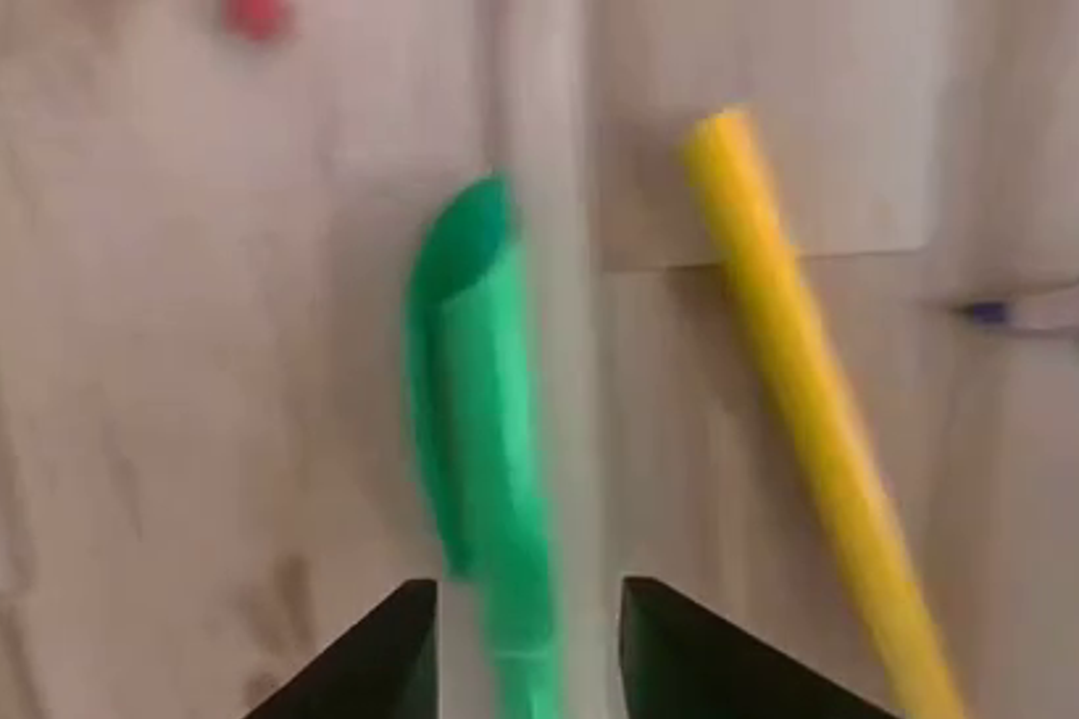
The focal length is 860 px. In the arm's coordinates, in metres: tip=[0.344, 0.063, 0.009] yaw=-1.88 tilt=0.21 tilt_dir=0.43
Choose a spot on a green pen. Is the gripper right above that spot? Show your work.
Green pen: at (490, 443)
Spot straight below the gripper: (545, 582)
Gap right in the picture ≈ -0.007 m
Gap up in the picture ≈ 0.020 m
Picture right, in the arm's axes = (cos(yaw), sin(yaw)) = (cos(-1.88), sin(-1.88)) = (-0.304, -0.953)
Picture up, in the arm's axes = (-sin(yaw), cos(yaw)) = (0.953, -0.304)
Move = gap right · picture right + gap up · picture up = -0.007 · (-0.304, -0.953) + 0.020 · (0.953, -0.304) = (0.021, 0.001) m
Goal = tip + move = (0.344, 0.063) + (0.021, 0.001) = (0.365, 0.064) m
Length of the move = √(0.021² + 0.001²) = 0.021 m
Lined up (within 0.02 m)? 0.021 ≥ 0.02, so no
